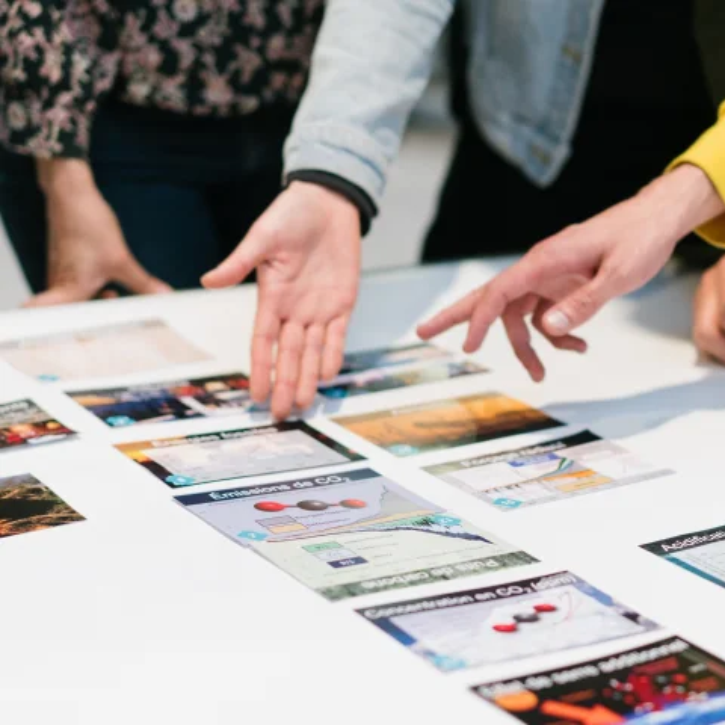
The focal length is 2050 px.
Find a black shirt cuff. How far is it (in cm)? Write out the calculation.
Pixel: (342, 189)
Edges: (293, 171), (376, 213)
Apparent size = √((376 - 293)² + (213 - 171)²) = 93 px
Physical size ≈ 7.6 cm
Distance = focal length × physical size / apparent size = 2050 × 7.6 / 93 = 167.5 cm
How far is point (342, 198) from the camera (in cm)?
167.1
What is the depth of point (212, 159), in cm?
191.9
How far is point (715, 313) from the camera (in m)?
1.684
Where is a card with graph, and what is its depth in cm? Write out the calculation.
Pixel: (506, 623)
Edges: (364, 617), (648, 620)
Apparent size = √((648 - 364)² + (620 - 617)²) = 284 px
Physical size ≈ 17.0 cm
Distance = focal length × physical size / apparent size = 2050 × 17.0 / 284 = 122.7 cm
